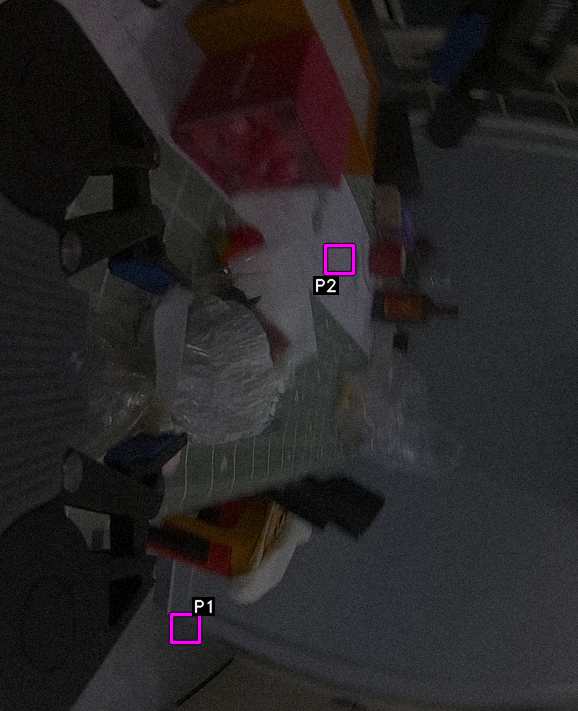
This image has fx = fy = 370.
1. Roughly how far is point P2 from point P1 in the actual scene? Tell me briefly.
About 1947 millimetres, straight-line.
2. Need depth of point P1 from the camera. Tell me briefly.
Approximately 1570 millimetres.
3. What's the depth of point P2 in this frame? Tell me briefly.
739 millimetres from the camera.
